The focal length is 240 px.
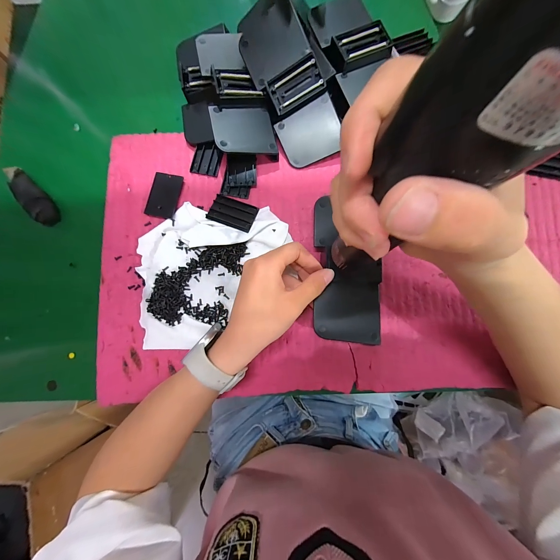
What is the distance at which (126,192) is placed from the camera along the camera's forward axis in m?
0.303

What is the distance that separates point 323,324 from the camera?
10.24 inches

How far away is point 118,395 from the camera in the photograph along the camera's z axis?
0.927 feet

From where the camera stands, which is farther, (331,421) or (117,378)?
(331,421)

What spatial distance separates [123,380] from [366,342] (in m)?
0.279

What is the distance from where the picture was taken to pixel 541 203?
0.283m

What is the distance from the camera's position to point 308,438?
1.199 feet

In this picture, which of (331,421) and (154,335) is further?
(331,421)

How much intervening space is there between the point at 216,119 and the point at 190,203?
3.91 inches

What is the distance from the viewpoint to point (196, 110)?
31.0 cm

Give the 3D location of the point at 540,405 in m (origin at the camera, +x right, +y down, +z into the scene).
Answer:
(0.236, 0.114, 0.221)

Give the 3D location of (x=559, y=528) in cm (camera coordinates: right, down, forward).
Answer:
(18.1, 16.1, 15.8)

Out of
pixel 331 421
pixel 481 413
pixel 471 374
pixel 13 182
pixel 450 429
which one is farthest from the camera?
pixel 450 429

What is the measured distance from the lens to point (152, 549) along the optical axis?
7.98 inches

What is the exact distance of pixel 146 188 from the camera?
0.302 m

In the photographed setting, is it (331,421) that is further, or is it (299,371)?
(331,421)

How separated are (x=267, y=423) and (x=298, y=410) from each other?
0.056 meters

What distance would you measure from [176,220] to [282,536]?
12.77 inches

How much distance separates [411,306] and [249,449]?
33.9cm

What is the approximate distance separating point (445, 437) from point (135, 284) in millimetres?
860

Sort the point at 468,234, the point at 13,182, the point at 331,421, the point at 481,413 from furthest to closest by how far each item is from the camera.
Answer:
the point at 481,413, the point at 331,421, the point at 13,182, the point at 468,234

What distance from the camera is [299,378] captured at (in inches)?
10.69

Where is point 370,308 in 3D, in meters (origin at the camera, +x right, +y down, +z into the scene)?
(0.097, 0.030, 0.262)
